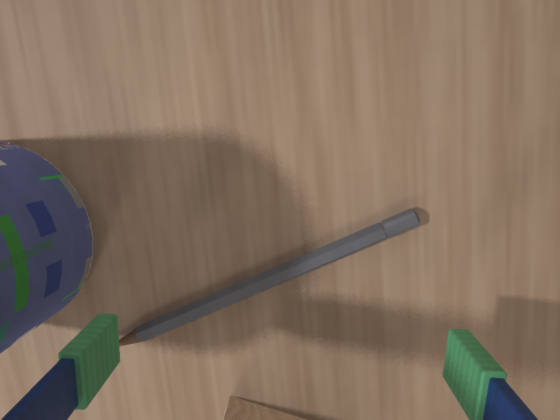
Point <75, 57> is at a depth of 14.3 cm.
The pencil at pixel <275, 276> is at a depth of 14.7 cm.
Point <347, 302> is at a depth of 15.5 cm.
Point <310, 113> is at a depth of 14.2 cm.
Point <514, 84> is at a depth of 13.6 cm.
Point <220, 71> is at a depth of 14.1 cm.
